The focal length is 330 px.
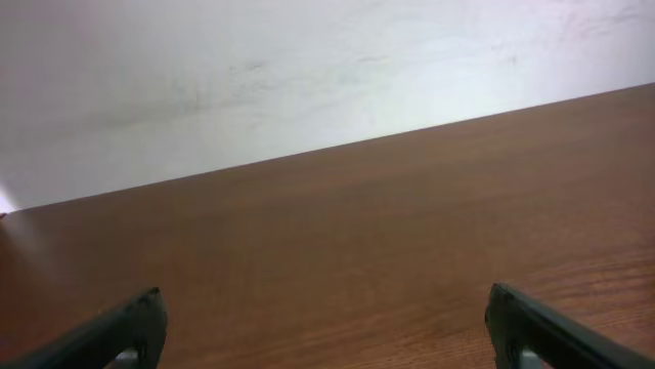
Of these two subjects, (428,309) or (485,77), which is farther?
(485,77)

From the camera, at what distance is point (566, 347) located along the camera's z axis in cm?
6.4

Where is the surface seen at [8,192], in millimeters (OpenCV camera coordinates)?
(-585, 13, 601)

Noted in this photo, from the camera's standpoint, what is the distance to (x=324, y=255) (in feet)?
1.224

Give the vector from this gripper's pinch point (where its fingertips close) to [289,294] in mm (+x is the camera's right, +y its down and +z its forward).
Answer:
(-39, 75, 236)

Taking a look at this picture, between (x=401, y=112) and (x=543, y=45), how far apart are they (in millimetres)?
278

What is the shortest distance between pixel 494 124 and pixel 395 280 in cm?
42.0

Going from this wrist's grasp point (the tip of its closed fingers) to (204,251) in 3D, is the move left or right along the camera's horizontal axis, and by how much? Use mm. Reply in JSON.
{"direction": "left", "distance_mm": 155}

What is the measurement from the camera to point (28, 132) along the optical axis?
55.9 cm

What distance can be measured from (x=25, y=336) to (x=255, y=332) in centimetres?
25.1

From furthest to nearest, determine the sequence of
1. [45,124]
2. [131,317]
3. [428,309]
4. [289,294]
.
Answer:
[45,124] > [289,294] > [428,309] > [131,317]

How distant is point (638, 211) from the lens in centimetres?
35.3

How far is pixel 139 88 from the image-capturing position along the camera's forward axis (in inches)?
21.57

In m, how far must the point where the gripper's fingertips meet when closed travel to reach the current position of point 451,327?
0.220

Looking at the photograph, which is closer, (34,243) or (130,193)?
(34,243)

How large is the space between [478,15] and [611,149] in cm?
29.1

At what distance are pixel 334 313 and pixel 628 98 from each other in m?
0.686

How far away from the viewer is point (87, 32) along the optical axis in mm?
502

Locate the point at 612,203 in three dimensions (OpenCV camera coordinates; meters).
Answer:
(0.320, 0.021, 0.371)

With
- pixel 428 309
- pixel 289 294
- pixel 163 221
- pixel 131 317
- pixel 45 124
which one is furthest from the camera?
pixel 45 124

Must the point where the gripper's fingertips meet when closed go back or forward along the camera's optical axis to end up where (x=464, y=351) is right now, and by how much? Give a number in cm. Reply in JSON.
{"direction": "forward", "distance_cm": 15.8}

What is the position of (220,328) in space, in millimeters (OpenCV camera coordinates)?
(-102, 134, 309)

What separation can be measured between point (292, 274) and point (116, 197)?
1.400ft

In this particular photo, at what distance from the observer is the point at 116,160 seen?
597 mm

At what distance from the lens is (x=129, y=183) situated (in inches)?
24.42

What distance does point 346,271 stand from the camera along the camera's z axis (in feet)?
1.139
